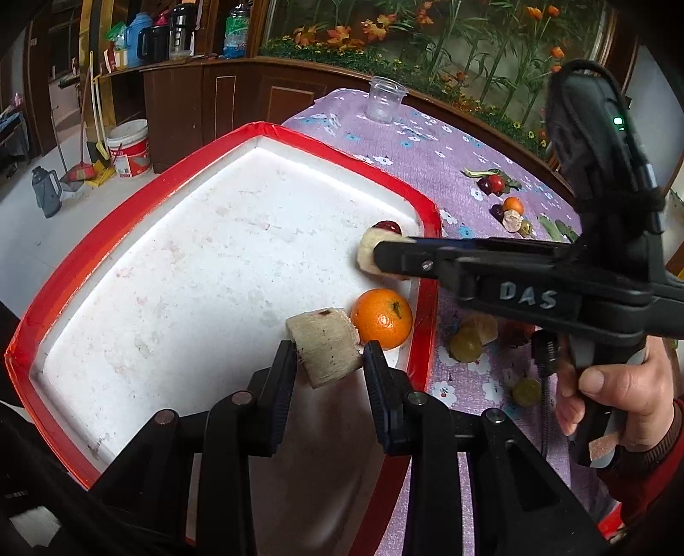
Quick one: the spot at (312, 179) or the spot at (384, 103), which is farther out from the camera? spot at (384, 103)
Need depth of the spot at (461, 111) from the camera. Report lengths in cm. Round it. 101
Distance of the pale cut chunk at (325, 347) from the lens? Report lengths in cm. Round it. 11
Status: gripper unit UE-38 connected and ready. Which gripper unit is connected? The connected gripper unit is UE-38.
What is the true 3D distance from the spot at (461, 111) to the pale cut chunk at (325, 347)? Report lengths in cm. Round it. 143
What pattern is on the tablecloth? Small flowers on purple
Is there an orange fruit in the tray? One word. Yes
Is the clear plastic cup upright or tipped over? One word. Upright
